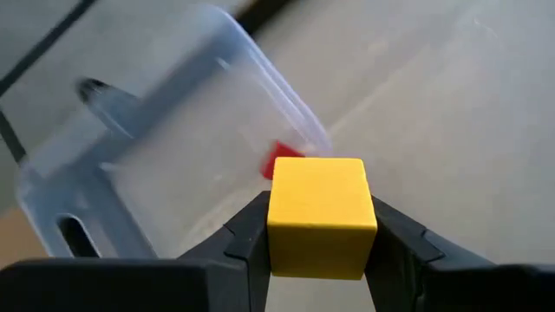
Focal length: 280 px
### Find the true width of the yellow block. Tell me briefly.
2.9 cm or so.

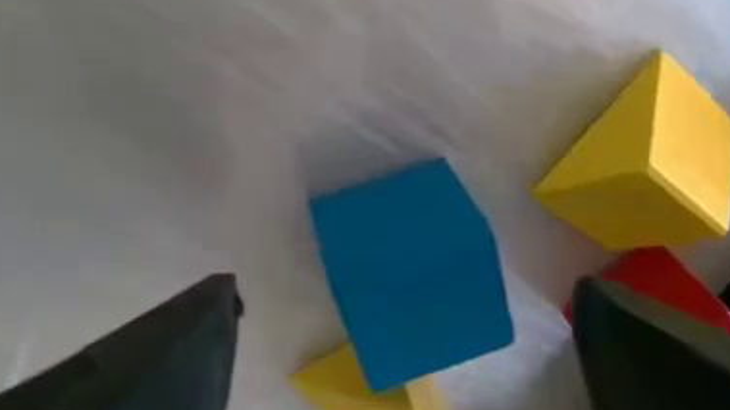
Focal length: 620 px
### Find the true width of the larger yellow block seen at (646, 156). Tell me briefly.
3.4 cm or so.

